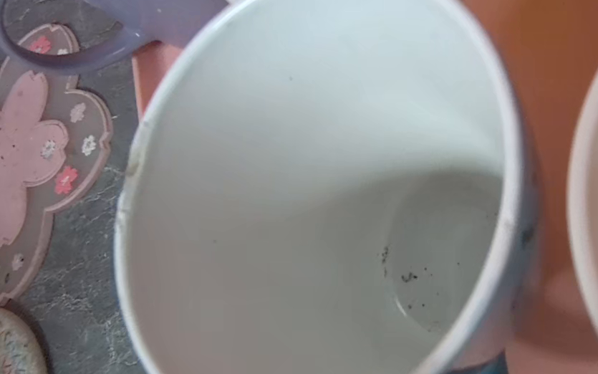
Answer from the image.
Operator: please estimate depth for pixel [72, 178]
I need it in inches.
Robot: 12.0
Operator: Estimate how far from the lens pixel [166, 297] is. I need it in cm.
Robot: 10.3
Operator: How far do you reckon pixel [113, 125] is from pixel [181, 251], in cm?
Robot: 21.1
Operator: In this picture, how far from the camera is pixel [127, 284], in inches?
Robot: 4.0
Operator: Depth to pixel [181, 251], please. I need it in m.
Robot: 0.110
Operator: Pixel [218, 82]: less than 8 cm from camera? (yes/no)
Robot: no
